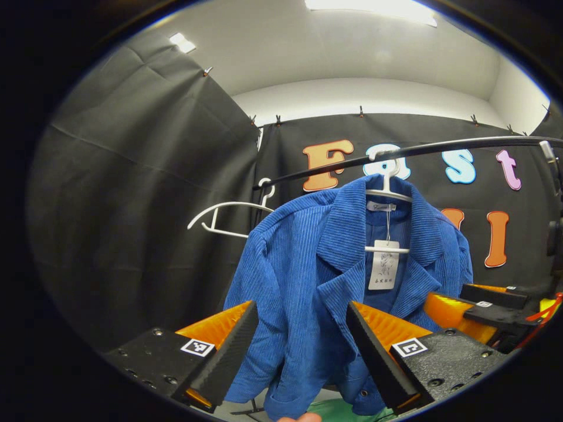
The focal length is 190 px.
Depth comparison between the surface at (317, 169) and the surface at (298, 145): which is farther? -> The surface at (298, 145).
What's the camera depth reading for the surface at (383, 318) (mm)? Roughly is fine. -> About 100mm.
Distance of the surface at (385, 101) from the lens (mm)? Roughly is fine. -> About 1329mm.
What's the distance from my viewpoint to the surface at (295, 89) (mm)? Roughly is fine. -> About 1628mm.
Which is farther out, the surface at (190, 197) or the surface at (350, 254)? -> The surface at (190, 197).
